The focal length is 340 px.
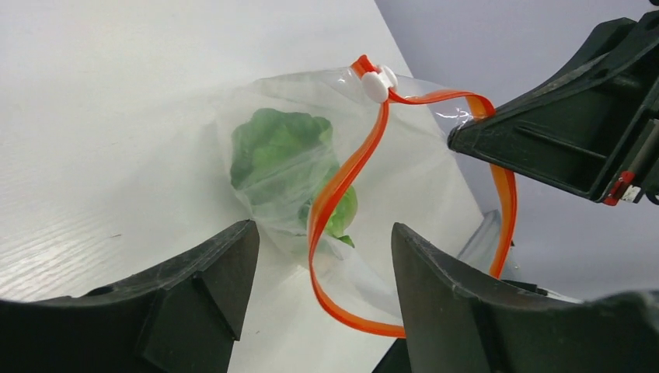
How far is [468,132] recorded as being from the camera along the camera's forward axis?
19.6 cm

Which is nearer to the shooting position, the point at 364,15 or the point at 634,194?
the point at 634,194

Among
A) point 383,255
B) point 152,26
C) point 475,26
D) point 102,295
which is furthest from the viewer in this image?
point 475,26

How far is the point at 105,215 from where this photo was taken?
0.302 meters

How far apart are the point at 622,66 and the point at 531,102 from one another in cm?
4.2

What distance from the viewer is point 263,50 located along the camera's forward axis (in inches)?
18.25

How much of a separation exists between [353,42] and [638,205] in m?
0.585

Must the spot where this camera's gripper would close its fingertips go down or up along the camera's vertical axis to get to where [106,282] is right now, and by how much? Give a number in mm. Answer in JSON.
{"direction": "down", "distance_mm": 63}

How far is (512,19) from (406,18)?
0.199m

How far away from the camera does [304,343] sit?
391 millimetres

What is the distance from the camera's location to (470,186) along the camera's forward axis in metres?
0.735

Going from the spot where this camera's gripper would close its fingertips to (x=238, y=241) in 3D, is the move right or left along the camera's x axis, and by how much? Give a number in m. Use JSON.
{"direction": "left", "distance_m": 0.029}

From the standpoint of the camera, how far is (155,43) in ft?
1.214

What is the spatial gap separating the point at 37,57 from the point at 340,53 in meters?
0.400

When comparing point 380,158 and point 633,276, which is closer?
point 380,158

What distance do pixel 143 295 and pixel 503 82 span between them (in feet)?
2.299

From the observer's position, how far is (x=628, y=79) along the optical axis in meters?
0.172

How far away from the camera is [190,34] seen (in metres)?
0.400

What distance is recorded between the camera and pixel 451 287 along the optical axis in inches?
2.99

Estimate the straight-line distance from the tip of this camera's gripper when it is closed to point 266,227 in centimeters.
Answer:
24.3

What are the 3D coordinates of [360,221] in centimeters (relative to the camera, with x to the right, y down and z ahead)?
(3.8, 4.6, 49.3)

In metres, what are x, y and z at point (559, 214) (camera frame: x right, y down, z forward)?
(0.456, 0.048, 0.677)

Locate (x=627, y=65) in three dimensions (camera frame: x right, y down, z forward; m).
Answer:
(0.148, -0.063, 0.168)

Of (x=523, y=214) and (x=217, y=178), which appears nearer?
(x=217, y=178)

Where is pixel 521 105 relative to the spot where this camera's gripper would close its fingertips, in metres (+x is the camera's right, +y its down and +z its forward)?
(0.111, -0.064, 0.039)

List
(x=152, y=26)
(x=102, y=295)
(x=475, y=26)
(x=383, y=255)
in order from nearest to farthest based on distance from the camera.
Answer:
(x=102, y=295) < (x=152, y=26) < (x=383, y=255) < (x=475, y=26)

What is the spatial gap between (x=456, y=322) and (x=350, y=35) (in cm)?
60.8
